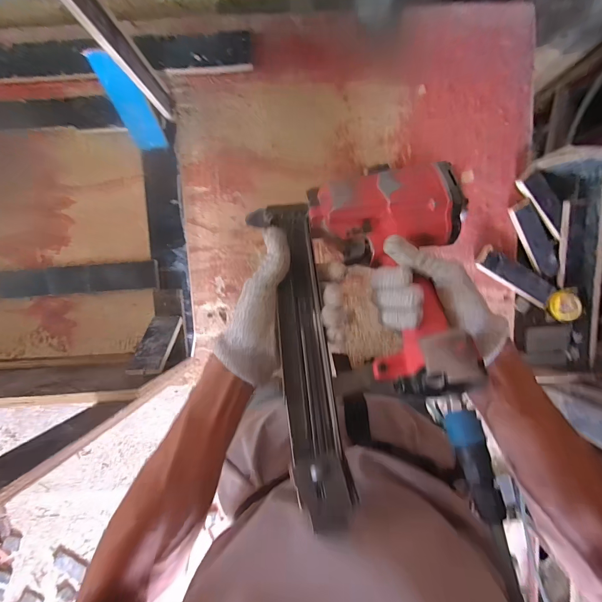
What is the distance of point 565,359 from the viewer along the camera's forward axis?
772 mm

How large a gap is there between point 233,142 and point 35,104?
1.379ft

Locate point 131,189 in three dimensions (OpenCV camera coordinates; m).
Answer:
(-0.379, -0.251, 0.722)

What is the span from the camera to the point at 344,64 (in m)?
0.673

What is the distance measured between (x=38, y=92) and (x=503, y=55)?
956mm

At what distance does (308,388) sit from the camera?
0.279m

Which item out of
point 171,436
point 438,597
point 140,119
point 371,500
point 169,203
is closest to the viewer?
point 438,597

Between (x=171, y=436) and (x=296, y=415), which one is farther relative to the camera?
(x=171, y=436)

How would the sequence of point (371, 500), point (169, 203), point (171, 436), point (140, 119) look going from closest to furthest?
point (371, 500)
point (171, 436)
point (140, 119)
point (169, 203)

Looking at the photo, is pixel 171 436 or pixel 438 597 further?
pixel 171 436

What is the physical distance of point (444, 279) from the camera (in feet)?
0.983

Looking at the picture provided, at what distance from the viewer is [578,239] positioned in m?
0.734

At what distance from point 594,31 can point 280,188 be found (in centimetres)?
92.1

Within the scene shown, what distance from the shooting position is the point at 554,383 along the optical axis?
29.45 inches

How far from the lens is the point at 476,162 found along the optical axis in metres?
0.690

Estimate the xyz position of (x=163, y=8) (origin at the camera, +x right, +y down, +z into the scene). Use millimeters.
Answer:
(-295, -627, 691)

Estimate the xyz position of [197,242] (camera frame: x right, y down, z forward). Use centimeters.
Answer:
(-23.0, -13.1, 71.9)

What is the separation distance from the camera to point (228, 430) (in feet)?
1.059

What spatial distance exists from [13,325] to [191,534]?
738mm

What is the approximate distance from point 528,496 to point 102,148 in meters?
0.925

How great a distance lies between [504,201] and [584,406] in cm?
47.4

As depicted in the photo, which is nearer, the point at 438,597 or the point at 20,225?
the point at 438,597

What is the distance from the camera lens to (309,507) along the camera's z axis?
23.8 cm
